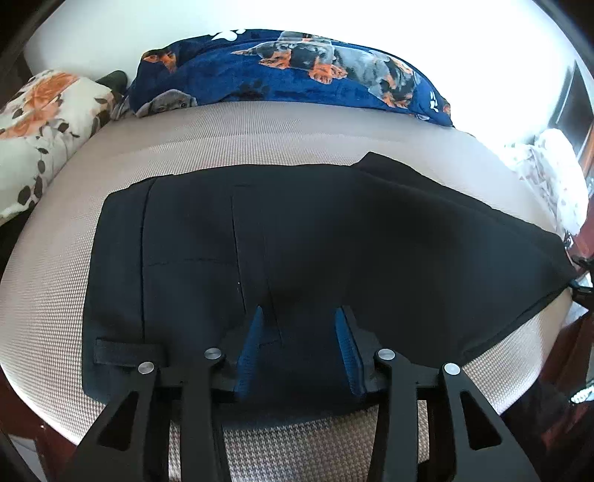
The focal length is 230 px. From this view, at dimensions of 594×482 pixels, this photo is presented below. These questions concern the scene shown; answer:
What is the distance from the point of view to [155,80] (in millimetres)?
311

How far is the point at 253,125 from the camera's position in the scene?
1.071ft

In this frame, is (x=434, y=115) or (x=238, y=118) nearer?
(x=238, y=118)

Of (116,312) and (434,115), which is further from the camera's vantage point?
(434,115)

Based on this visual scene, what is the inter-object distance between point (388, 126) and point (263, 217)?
1.336 ft

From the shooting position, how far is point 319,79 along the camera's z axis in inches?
15.32

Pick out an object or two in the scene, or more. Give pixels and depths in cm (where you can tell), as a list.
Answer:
- blue dog-print blanket (297, 70): 37.2 cm
- beige cushion (259, 129): 31.9 cm
- floral pillow (40, 125)

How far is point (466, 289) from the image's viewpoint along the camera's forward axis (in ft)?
0.537

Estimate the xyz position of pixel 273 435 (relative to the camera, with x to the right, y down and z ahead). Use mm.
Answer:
(-16, 113, 101)

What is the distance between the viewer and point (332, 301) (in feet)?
0.474

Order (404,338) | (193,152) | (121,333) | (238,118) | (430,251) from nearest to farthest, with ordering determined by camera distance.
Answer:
(121,333), (404,338), (430,251), (193,152), (238,118)

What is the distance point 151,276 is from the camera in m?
0.126

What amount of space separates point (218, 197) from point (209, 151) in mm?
150

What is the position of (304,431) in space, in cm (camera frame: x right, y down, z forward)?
(0.3, 11.2, 10.5)

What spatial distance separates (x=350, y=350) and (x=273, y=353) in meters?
0.058

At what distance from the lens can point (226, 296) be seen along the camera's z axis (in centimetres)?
13.4

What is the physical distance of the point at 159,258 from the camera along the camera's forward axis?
133mm

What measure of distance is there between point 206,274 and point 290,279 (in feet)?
0.179
